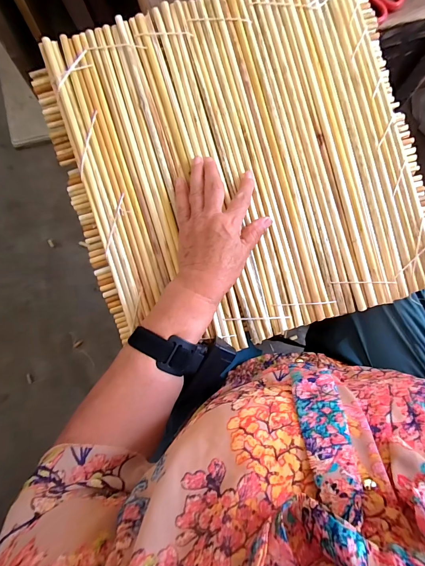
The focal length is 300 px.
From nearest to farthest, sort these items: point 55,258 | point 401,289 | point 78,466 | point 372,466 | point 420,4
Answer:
point 372,466 → point 78,466 → point 401,289 → point 420,4 → point 55,258

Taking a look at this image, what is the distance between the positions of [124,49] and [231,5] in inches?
5.42

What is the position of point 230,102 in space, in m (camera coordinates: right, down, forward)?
(0.024, -0.216, 0.360)

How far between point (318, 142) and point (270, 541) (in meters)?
0.378

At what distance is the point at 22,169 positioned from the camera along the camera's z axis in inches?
38.61

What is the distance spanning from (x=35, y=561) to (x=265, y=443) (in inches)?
6.46

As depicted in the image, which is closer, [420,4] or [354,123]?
[354,123]

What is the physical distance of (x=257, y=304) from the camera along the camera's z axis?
0.353 metres

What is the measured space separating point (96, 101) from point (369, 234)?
1.195 ft

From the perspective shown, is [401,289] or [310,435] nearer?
[310,435]

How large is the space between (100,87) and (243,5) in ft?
0.646

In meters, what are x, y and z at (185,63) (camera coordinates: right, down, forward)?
(-0.029, -0.262, 0.365)

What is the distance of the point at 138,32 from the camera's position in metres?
0.367

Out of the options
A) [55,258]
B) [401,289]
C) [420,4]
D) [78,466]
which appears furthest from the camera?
[55,258]

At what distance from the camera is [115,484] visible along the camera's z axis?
244mm

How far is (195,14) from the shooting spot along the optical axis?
36.4 centimetres

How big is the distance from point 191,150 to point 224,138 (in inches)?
1.66

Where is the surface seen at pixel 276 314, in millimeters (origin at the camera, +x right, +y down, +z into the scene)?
(81, 40, 356)

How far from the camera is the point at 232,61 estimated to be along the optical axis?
0.360 m

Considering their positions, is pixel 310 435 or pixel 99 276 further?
pixel 99 276

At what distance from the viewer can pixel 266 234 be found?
1.166 feet

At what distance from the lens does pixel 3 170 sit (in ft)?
3.224

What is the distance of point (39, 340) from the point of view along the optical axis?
85.9 cm
